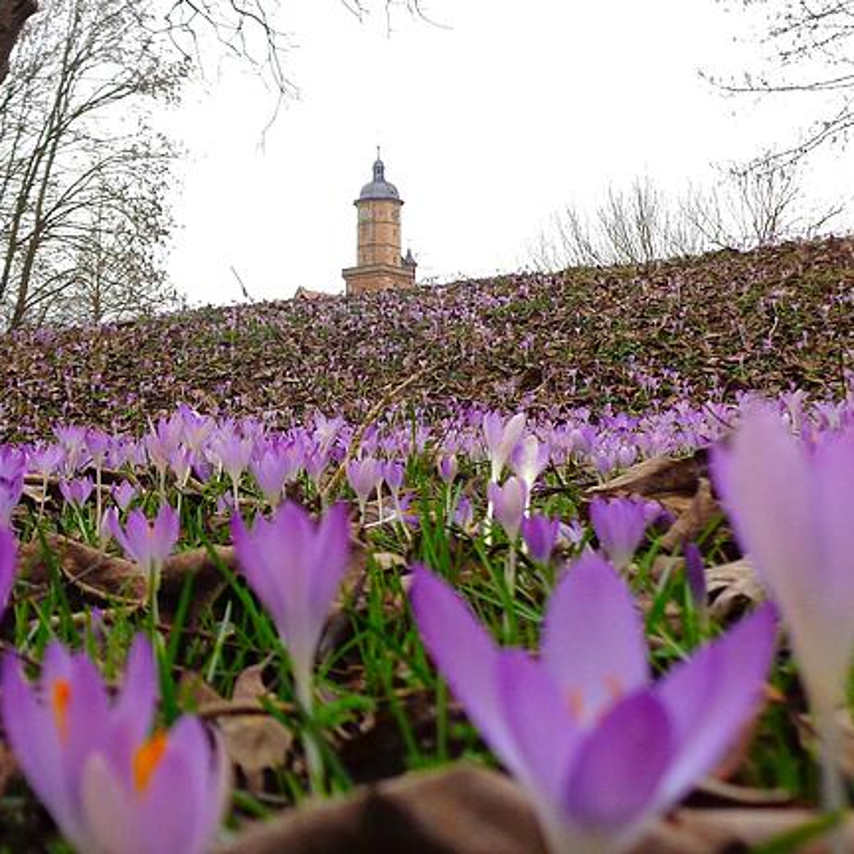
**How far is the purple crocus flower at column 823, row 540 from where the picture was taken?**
28.3cm.

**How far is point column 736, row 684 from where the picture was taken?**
27.7cm.

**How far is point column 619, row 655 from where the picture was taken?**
28.7cm.

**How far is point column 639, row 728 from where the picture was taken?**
27.5cm.

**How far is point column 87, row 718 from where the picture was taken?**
28.2cm.

